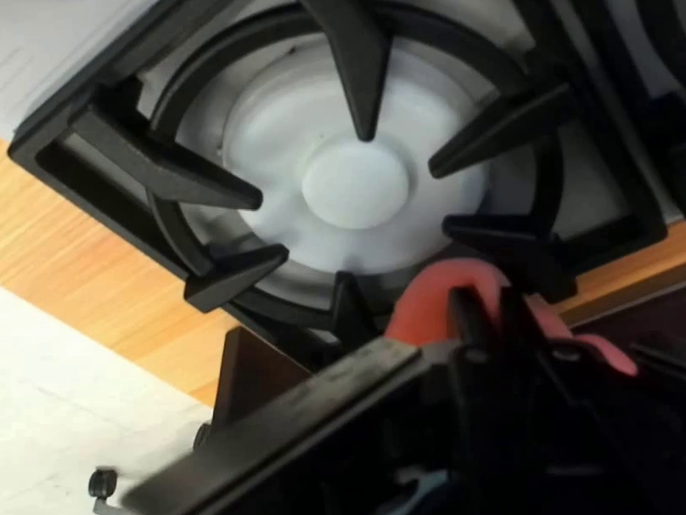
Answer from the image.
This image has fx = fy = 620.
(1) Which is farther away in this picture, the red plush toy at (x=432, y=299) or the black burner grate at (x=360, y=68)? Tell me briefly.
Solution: The red plush toy, it's more distant.
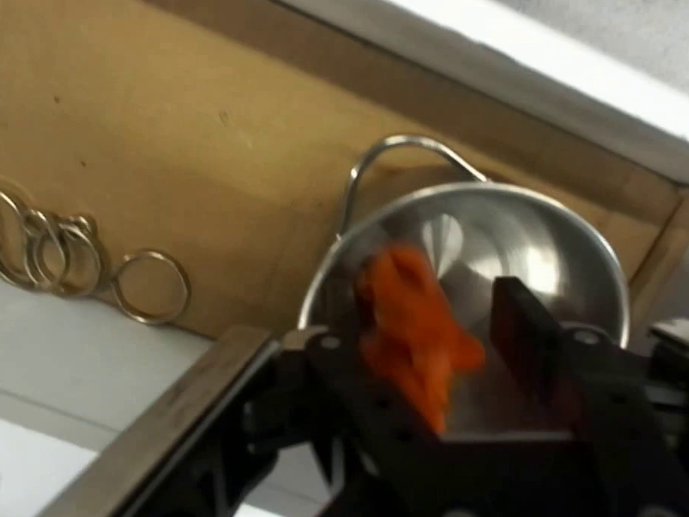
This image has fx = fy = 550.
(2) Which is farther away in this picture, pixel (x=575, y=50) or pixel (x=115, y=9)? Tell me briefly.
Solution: Pixel (x=115, y=9), it's more distant.
